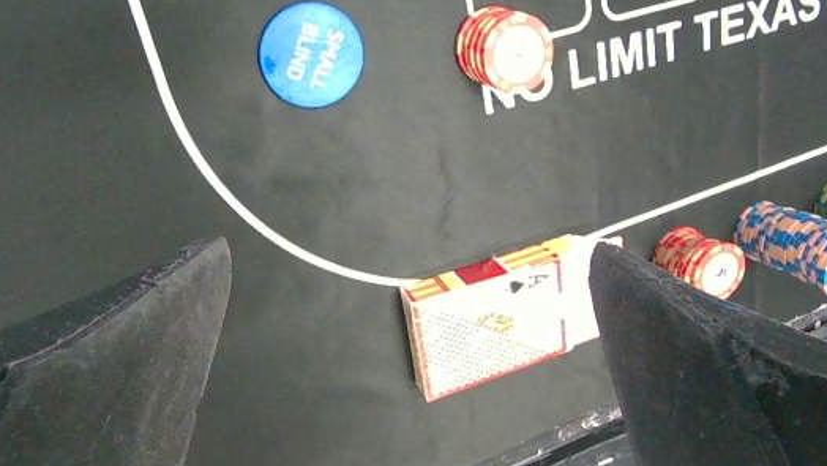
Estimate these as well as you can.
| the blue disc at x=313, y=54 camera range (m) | 0.291 |
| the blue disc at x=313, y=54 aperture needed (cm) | 4.9 |
